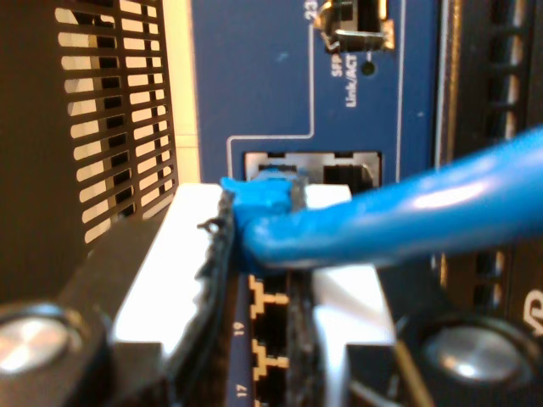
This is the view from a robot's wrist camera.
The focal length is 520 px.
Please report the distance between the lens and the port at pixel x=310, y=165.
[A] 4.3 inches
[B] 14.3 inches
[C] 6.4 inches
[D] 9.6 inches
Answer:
[A] 4.3 inches
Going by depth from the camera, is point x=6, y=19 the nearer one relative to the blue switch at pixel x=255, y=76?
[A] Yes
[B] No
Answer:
[B] No
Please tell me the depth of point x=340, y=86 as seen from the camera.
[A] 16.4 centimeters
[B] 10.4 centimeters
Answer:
[B] 10.4 centimeters
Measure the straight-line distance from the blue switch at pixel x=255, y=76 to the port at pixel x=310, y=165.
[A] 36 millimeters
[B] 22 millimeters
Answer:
[B] 22 millimeters
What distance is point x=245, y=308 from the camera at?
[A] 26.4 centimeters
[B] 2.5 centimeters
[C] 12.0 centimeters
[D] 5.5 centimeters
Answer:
[C] 12.0 centimeters
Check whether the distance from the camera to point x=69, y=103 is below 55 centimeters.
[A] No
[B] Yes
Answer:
[B] Yes
